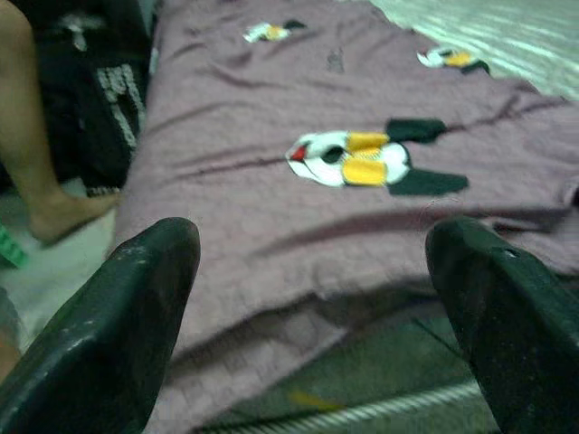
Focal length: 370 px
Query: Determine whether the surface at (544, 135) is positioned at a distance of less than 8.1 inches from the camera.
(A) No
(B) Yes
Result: A
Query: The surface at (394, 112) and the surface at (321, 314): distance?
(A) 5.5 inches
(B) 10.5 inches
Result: B
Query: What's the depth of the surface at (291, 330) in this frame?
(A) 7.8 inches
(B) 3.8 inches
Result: A
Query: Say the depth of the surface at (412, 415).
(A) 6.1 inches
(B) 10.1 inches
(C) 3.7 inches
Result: B
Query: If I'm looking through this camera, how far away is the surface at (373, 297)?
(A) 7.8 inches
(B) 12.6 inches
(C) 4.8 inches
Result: A
